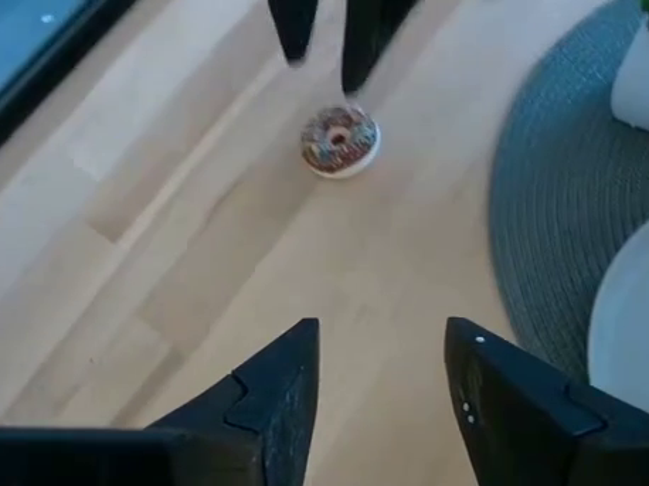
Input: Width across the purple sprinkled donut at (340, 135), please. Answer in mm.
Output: 48
